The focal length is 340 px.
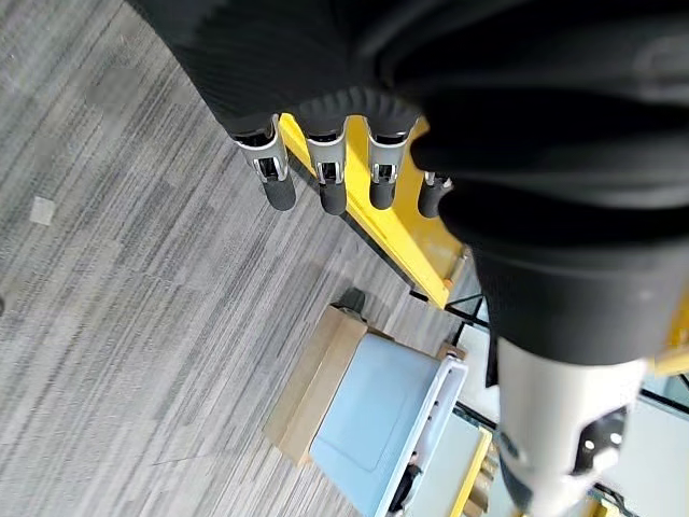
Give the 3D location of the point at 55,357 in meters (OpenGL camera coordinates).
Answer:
(-0.421, -0.113, -0.479)

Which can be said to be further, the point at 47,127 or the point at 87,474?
the point at 87,474

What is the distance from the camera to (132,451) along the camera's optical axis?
619mm

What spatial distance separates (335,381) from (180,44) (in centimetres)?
86.1

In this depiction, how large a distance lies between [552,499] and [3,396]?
0.642 metres

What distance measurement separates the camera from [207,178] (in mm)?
552

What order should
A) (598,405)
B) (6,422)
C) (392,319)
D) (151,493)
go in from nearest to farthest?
1. (598,405)
2. (6,422)
3. (151,493)
4. (392,319)

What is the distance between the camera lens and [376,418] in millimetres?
789

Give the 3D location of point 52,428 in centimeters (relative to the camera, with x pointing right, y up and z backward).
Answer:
(-44.7, -22.4, -50.1)

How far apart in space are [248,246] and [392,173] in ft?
1.794

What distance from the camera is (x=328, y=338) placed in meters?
0.917

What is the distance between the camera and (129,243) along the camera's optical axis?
0.503 m

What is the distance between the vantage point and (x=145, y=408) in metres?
0.611

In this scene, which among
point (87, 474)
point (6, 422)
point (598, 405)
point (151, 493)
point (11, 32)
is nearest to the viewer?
point (598, 405)

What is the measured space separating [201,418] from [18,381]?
1.099 feet

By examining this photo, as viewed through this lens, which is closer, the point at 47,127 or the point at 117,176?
the point at 47,127

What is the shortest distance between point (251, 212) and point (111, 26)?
315 millimetres

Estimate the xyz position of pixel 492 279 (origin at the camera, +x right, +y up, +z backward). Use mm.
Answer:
(26, 0, -63)

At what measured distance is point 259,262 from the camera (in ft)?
2.310

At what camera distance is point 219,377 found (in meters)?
0.720

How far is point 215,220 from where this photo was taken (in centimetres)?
59.2

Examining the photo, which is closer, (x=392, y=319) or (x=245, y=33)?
(x=245, y=33)

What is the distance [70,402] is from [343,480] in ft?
1.806
